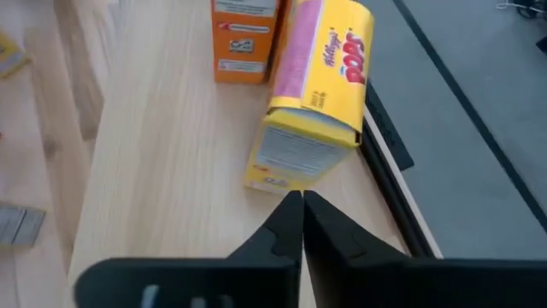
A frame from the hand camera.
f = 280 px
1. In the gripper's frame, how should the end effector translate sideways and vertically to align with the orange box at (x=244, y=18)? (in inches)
left by 1.2 inches / up by 3.0 inches
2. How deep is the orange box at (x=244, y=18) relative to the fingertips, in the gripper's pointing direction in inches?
about 3.9 inches
